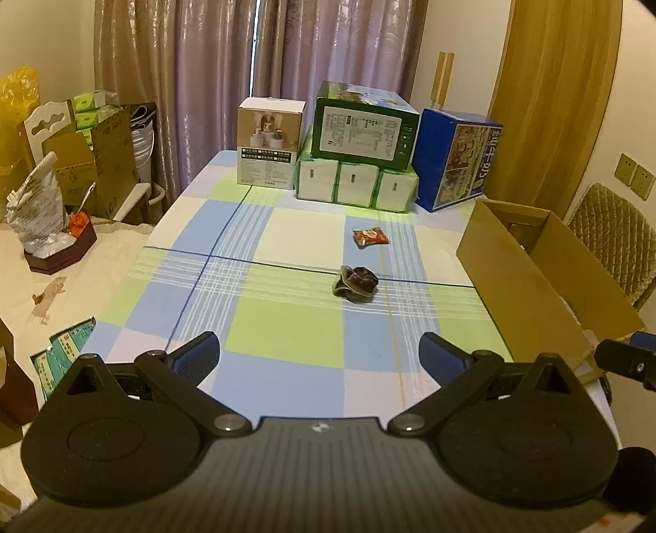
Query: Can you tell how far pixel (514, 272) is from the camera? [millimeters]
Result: 384 mm.
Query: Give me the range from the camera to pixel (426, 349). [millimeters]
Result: 126 mm.
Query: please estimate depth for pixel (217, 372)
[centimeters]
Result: 32.5 cm.
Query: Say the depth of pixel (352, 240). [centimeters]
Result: 55.5 cm.
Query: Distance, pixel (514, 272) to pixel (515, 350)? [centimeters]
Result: 11.6 cm.
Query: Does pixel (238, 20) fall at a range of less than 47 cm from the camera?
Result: No.
